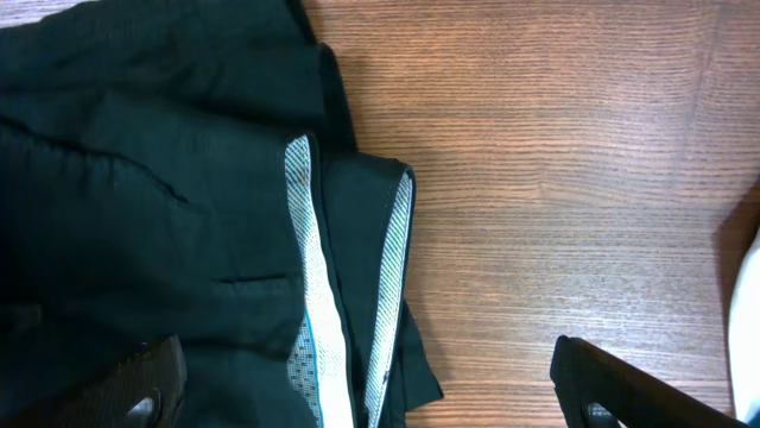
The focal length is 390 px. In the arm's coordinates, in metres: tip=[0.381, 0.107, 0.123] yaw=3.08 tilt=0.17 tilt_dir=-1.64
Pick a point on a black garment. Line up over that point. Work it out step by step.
Black garment: pixel (168, 93)
Spot straight below the gripper: (377, 236)
Offset right in the picture ≈ -0.116 m
Offset up in the picture ≈ 0.067 m
Picture right, in the arm's axes = (cos(yaw), sin(yaw)) = (cos(3.08), sin(3.08)) = (-0.998, 0.062)
Picture up, in the arm's axes = (-sin(yaw), cos(yaw)) = (-0.062, -0.998)
Move = offset right · picture right + offset up · picture up = -0.116 · (-0.998, 0.062) + 0.067 · (-0.062, -0.998) = (0.112, -0.074) m
New position = tip + move = (0.381, 0.107) + (0.112, -0.074) = (0.493, 0.033) m
Length of the move = √(0.112² + (-0.074)²) = 0.134 m
Lined up to begin with (within 0.02 m)? 0.134 ≥ 0.02, so no
